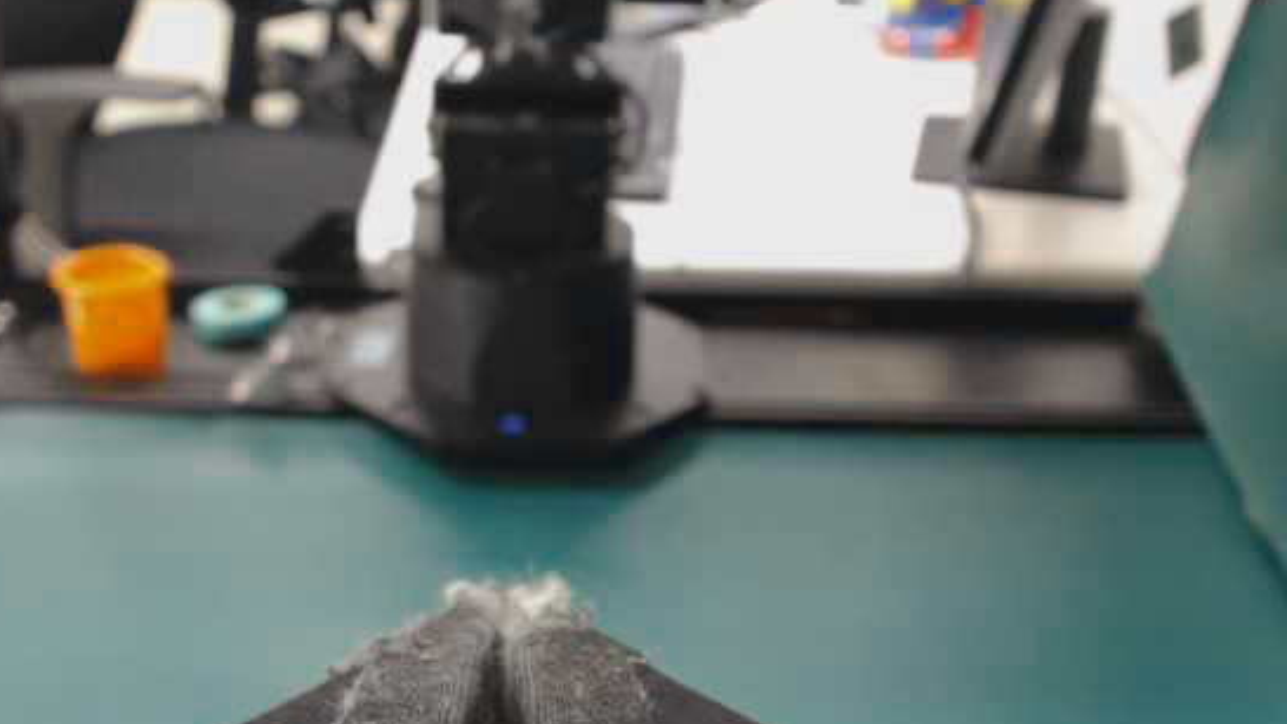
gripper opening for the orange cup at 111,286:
2.2 inches
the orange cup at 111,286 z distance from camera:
32.5 inches
